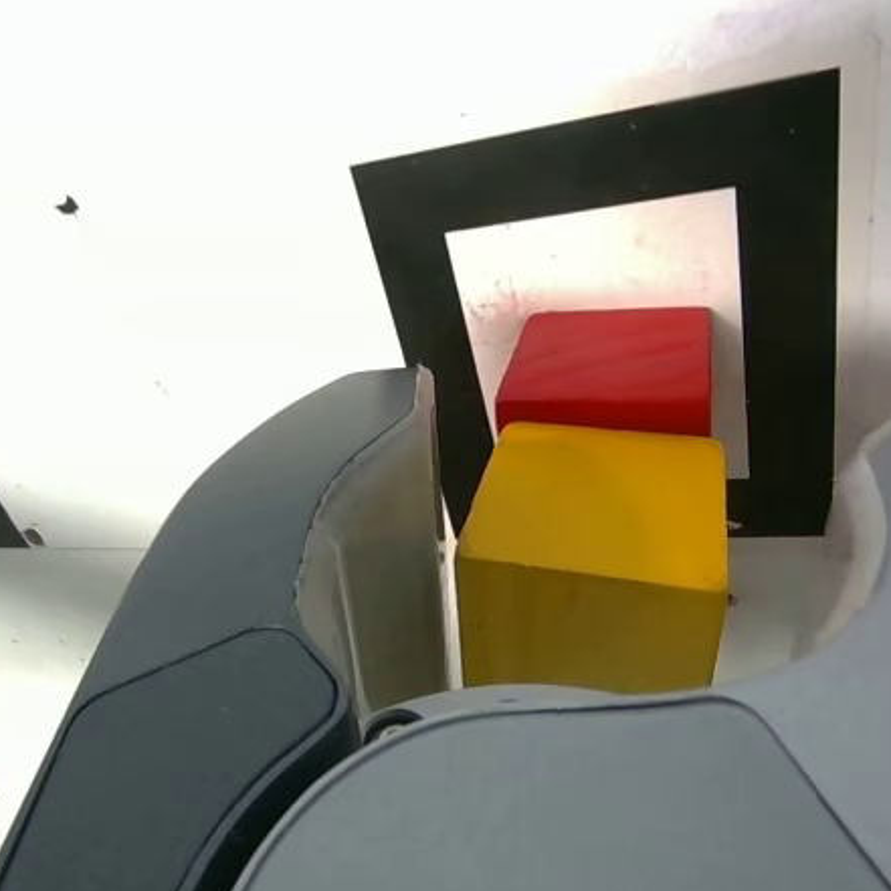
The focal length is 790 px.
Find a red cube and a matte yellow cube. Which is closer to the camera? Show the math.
Red cube: pixel (597, 368), depth ≈ 15.5 cm
Matte yellow cube: pixel (592, 558), depth ≈ 11.7 cm
Comparison: 11.7 < 15.5
Answer: matte yellow cube
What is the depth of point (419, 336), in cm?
19.4
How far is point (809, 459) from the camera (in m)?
0.183
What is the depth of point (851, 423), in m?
0.175
